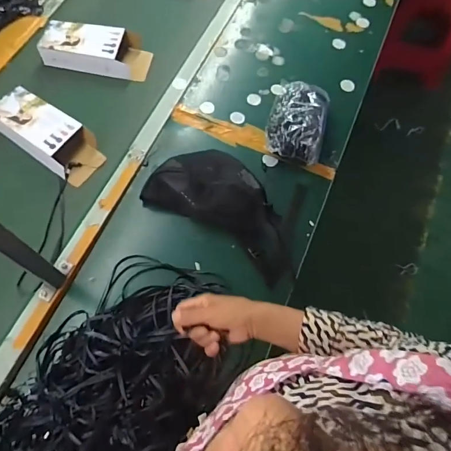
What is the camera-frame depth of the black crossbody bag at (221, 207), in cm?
74.2
